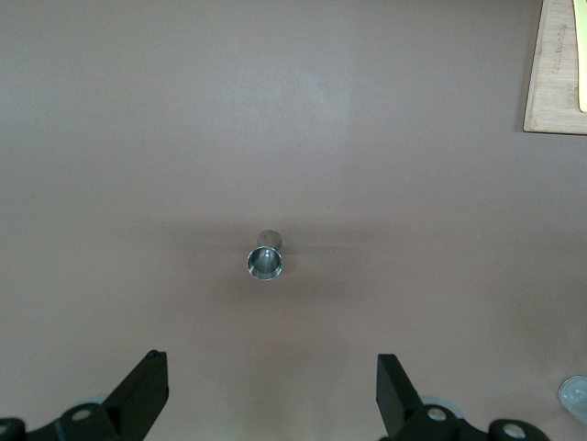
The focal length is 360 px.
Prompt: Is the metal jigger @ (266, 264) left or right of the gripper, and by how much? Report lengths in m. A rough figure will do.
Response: Left by 0.03 m

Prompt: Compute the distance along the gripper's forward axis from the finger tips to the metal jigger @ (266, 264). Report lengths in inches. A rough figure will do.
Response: Approx. 13 in

